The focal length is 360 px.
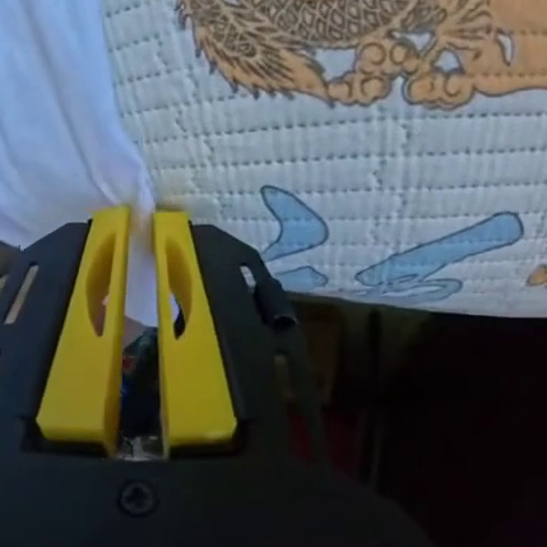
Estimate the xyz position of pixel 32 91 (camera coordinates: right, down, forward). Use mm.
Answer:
(-90, -71, 105)

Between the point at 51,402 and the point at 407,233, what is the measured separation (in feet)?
0.39

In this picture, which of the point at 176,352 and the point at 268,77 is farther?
the point at 268,77

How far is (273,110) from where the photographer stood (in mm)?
103

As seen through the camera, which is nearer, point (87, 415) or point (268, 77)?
point (87, 415)

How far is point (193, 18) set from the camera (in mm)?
85

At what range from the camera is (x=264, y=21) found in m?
0.08

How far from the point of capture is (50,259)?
80 millimetres

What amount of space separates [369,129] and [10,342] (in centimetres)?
11.1

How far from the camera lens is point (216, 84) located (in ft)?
0.32

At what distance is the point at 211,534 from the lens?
46mm

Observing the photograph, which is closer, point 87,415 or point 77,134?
point 87,415

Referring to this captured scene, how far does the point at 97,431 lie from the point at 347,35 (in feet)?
0.36

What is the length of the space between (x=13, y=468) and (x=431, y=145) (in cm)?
12.7

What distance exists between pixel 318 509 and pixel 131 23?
128 millimetres

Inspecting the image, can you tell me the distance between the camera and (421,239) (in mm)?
130

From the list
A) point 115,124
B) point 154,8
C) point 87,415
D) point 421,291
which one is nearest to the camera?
point 87,415

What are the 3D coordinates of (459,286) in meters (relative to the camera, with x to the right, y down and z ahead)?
(0.080, 0.007, 0.149)

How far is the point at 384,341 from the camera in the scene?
2.655ft

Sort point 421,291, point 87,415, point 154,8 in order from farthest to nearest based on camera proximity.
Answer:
point 421,291
point 154,8
point 87,415

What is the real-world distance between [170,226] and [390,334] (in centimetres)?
78.0

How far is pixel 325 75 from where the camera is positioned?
0.09m

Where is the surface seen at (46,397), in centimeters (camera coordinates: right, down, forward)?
(-4.1, 2.5, 5.7)
